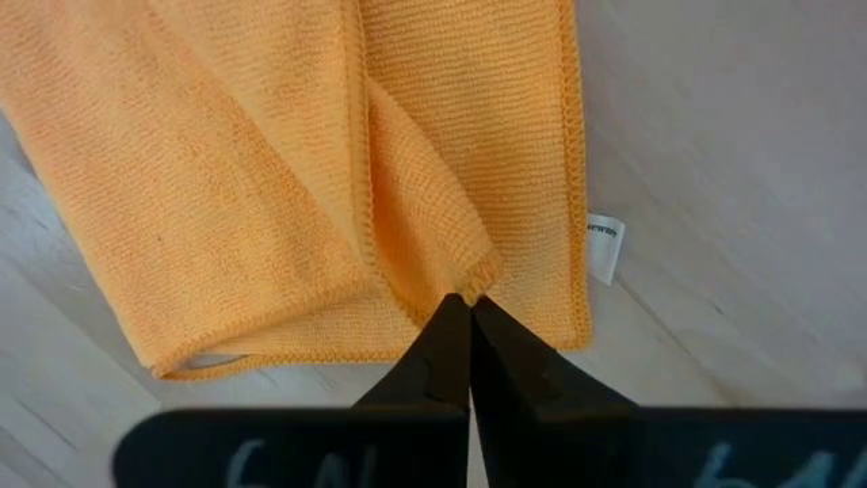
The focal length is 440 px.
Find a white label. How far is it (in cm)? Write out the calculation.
Location: (604, 250)
Endpoints: (596, 279), (608, 216)
Size in the image = √((608 − 596)² + (279 − 216)²) = 64 px
Real size ≈ 2.1 cm
Distance from the camera = focal length × real size / size in the image = 440 × 2.1 / 64 = 14.4 cm
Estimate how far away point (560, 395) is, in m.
0.061
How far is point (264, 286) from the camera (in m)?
0.163
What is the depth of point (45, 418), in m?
0.220
